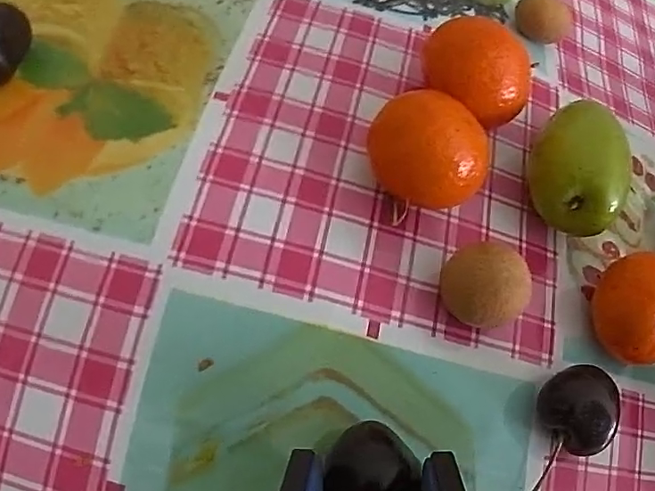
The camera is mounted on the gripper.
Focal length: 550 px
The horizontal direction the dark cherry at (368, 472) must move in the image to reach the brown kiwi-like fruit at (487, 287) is right.
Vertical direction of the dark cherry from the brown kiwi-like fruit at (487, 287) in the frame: down
